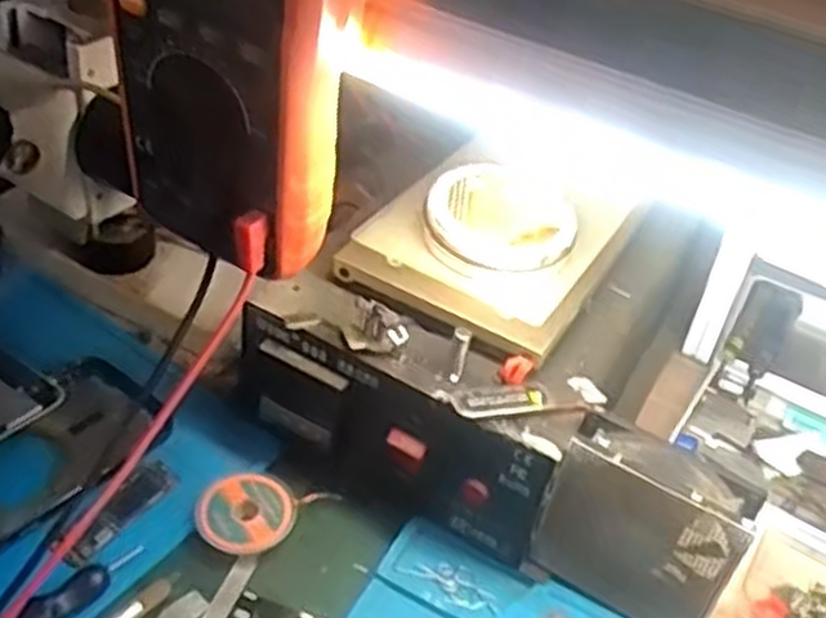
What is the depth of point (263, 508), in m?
0.431
